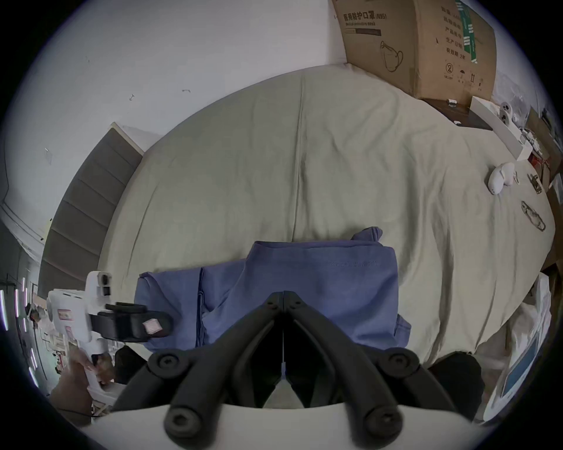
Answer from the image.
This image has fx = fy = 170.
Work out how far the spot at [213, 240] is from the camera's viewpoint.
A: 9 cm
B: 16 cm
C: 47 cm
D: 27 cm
D
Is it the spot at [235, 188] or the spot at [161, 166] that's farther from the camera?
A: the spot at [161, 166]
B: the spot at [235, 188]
A
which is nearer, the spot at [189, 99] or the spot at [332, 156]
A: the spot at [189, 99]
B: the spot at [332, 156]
B
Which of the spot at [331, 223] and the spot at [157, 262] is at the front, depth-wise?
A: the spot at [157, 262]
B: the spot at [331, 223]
B
